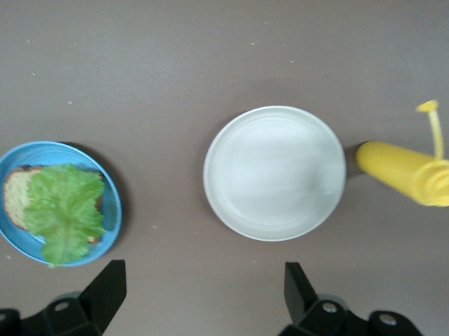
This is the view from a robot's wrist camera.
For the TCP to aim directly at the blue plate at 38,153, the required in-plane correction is 26 centimeters to the left and 6 centimeters up.
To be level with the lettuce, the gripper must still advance 22 centimeters.
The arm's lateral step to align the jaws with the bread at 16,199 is 30 centimeters to the left.
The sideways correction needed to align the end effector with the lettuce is 22 centimeters to the left.
